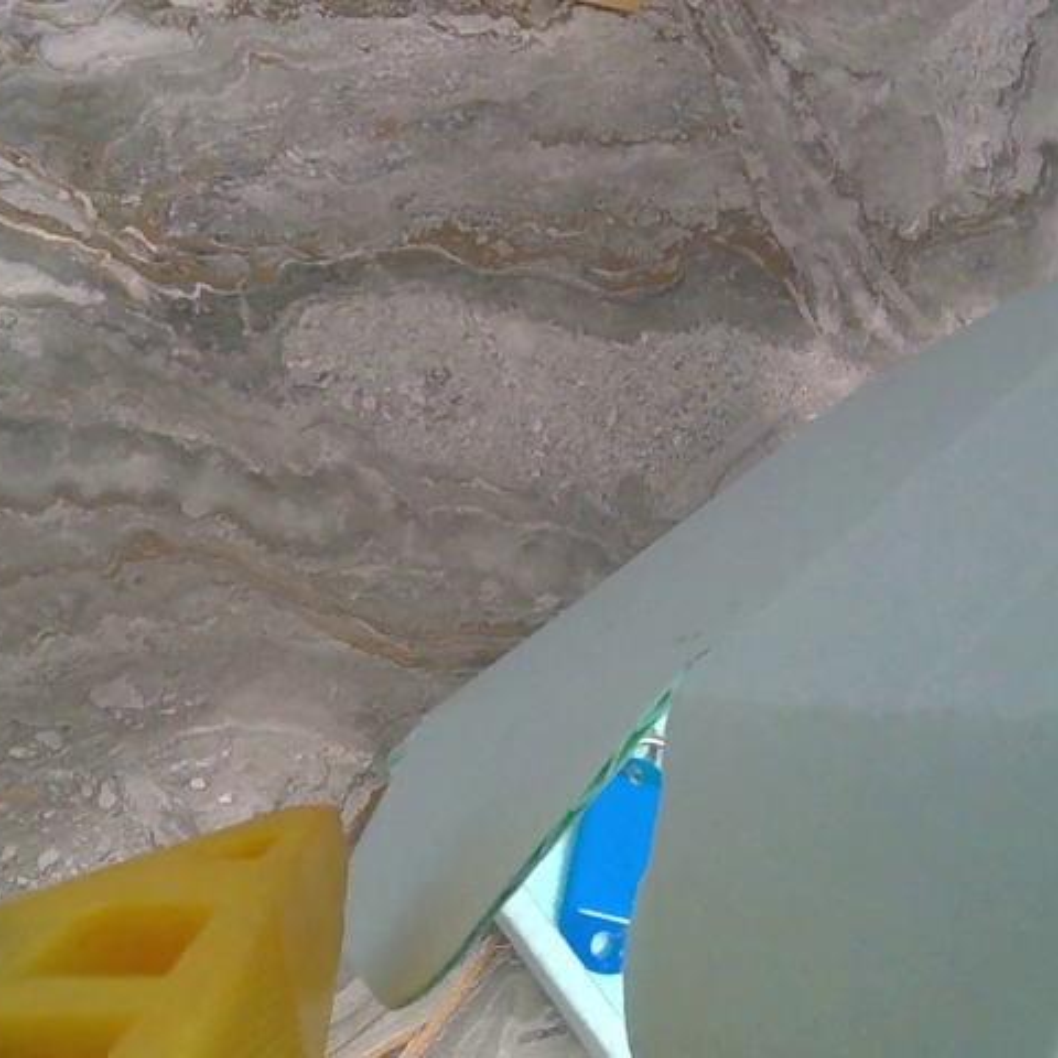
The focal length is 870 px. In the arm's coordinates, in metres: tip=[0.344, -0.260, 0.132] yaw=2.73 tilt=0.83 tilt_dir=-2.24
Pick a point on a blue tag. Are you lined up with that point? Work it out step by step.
Blue tag: at (611, 849)
Spot straight below the gripper: (382, 849)
Gap right in the image ≈ 0.051 m
Gap up in the image ≈ 0.000 m
Image right, in the arm's axes = (cos(yaw), sin(yaw)) = (cos(2.73), sin(2.73)) = (-0.916, 0.400)
Image up, in the arm's axes = (-sin(yaw), cos(yaw)) = (-0.400, -0.916)
Move = gap right × image right + gap up × image up = 0.051 × (-0.916, 0.400) + 0.000 × (-0.400, -0.916) = (-0.047, 0.020) m
Goal = tip + move = (0.344, -0.260) + (-0.047, 0.020) = (0.297, -0.240) m
Length of the move = √((-0.047)² + 0.020²) = 0.051 m
Lined up (within 0.02 m)? 0.051 ≥ 0.02, so no
